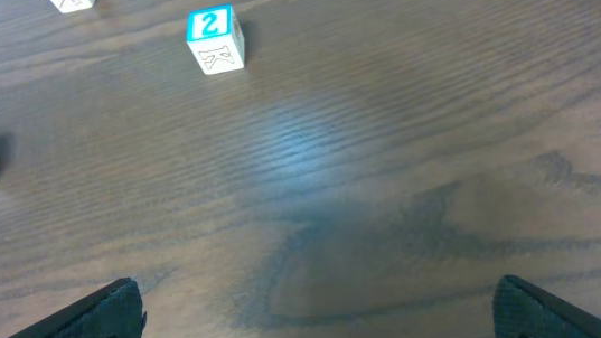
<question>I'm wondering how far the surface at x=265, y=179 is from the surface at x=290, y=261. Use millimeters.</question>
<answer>Around 50 millimeters, point to point.</answer>
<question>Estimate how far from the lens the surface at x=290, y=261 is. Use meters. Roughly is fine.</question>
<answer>About 0.19 meters from the camera.</answer>
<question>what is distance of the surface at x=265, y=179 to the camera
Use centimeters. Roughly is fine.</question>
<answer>Around 21 centimeters.</answer>
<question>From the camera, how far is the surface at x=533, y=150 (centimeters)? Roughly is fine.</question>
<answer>I'd estimate 19 centimeters.</answer>
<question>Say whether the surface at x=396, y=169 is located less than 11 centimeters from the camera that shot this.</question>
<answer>Nope.</answer>
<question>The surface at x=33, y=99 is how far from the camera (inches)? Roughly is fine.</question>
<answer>Close to 11 inches.</answer>
